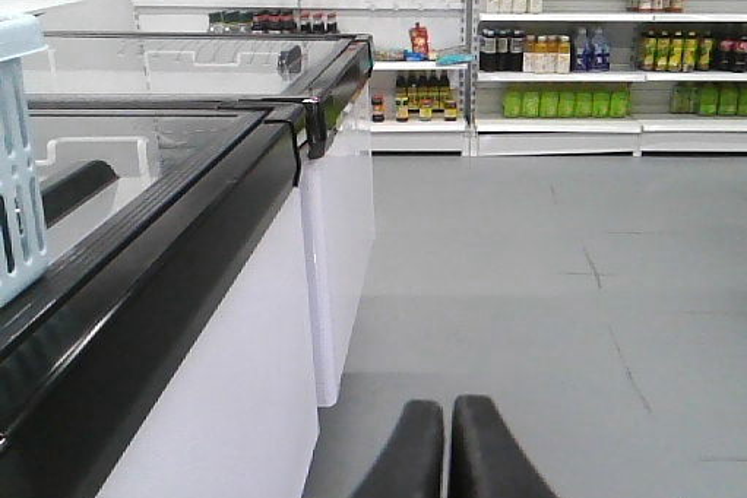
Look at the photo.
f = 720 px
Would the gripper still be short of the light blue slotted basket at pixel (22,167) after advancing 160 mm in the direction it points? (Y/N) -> Y
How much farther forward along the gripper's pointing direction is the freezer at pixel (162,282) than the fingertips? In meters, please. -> about 0.329 m
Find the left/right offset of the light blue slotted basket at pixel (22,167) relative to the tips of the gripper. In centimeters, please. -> left 23.1 cm
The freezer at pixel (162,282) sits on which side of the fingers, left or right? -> left
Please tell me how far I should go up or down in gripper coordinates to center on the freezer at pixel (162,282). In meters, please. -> down 0.108 m
